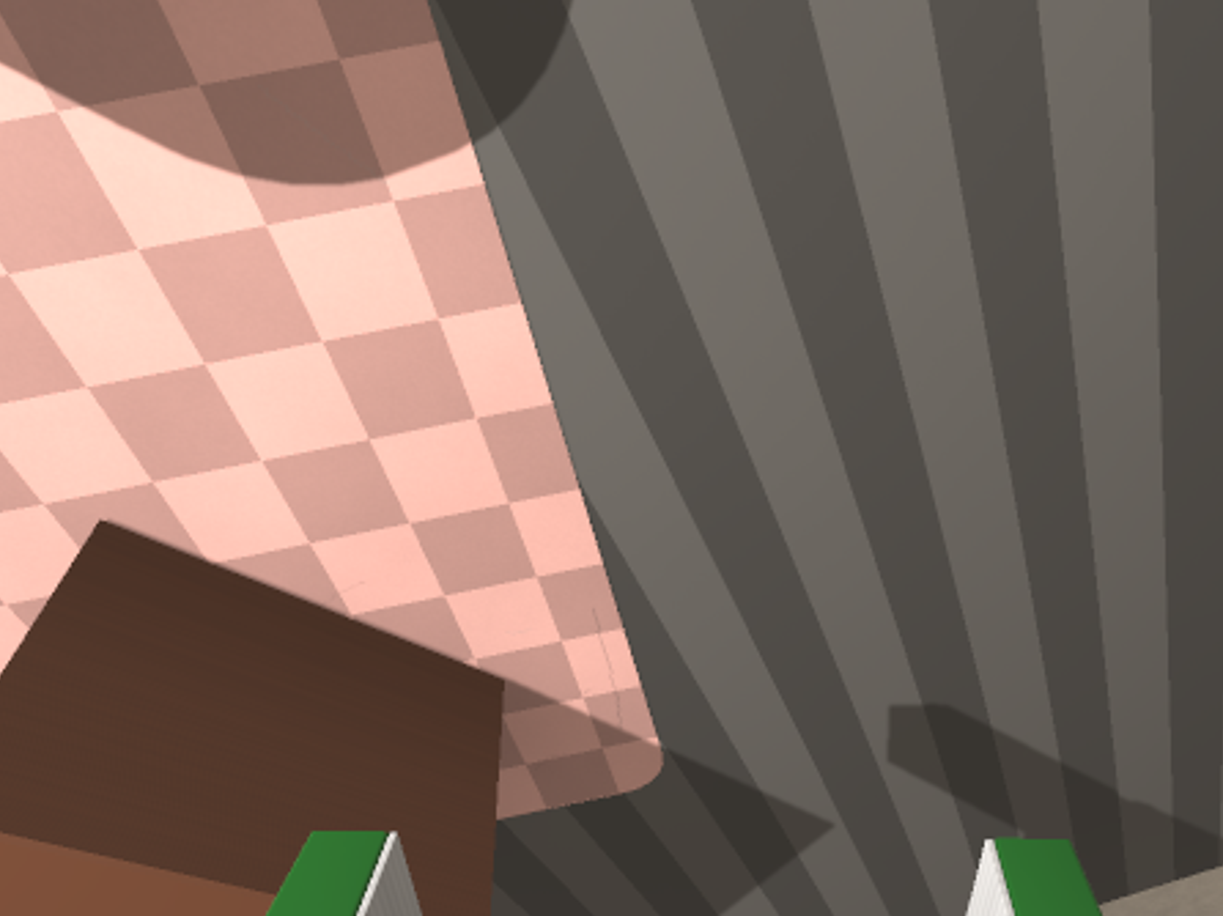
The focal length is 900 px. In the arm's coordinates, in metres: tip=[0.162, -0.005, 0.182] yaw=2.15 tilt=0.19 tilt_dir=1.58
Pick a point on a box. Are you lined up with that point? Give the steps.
Box: at (141, 865)
Going straight down, the gripper lands at: (644, 488)
Offset right in the picture: about -0.077 m
Offset up in the picture: about -0.014 m
Picture right, in the arm's axes = (cos(yaw), sin(yaw)) = (cos(2.15), sin(2.15)) = (-0.547, 0.837)
Picture up, in the arm's axes = (-sin(yaw), cos(yaw)) = (-0.837, -0.547)
Move = offset right * picture right + offset up * picture up = -0.077 * (-0.547, 0.837) + (-0.014) * (-0.837, -0.547) = (0.054, -0.057) m
New position = tip + move = (0.162, -0.005) + (0.054, -0.057) = (0.216, -0.062) m
Distance to move = sqrt(0.054^2 + (-0.057)^2) = 0.079 m
Lined up (within 0.02 m)? 0.079 >= 0.02, so no
